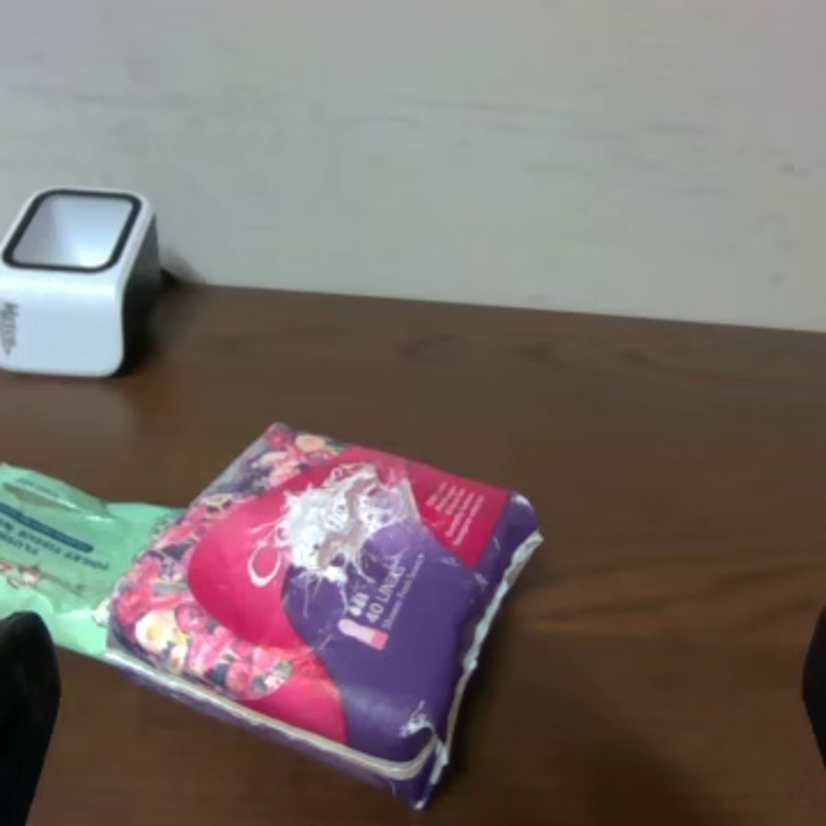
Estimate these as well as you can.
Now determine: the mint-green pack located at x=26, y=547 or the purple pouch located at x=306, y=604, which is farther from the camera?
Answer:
The mint-green pack.
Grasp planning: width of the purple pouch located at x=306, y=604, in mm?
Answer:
Approximately 119 mm.
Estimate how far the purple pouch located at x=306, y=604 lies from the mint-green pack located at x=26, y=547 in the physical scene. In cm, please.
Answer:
About 13.2 cm, straight-line.
